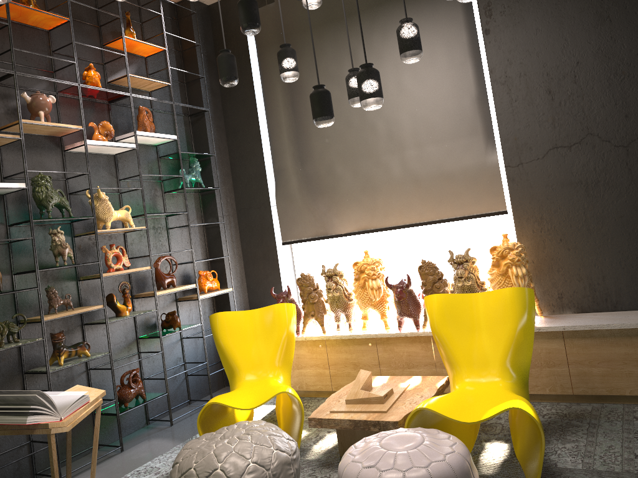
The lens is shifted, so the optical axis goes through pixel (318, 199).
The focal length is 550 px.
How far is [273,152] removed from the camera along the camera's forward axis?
18.1 ft

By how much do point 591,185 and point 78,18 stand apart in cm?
425

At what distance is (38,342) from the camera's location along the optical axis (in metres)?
3.86

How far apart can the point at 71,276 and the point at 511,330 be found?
3145 mm

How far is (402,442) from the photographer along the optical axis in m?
2.45

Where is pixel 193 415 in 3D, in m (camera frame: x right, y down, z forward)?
(-1.06, 1.83, 4.65)

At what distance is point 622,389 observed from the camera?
3.49 meters

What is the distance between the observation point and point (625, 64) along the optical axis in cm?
380

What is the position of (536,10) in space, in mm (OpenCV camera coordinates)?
(1608, -1395, 4080)

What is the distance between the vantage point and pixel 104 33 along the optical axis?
482cm

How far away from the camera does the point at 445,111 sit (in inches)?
183

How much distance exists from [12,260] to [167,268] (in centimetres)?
145

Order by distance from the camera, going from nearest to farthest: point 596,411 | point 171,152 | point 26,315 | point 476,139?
point 596,411
point 26,315
point 476,139
point 171,152

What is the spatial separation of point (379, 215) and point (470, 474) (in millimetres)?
2846

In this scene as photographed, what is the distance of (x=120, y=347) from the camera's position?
14.6 ft

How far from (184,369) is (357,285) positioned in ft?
6.22

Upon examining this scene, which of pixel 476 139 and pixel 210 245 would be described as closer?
pixel 476 139

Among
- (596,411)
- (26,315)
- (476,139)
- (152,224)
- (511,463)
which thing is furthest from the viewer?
(152,224)

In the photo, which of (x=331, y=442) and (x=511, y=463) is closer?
(x=511, y=463)

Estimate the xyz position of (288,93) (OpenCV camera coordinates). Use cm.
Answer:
(-30, -104, 542)

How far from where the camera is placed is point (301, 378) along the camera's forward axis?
15.3ft

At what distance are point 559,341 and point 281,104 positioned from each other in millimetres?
3254

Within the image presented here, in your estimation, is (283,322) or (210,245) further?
(210,245)
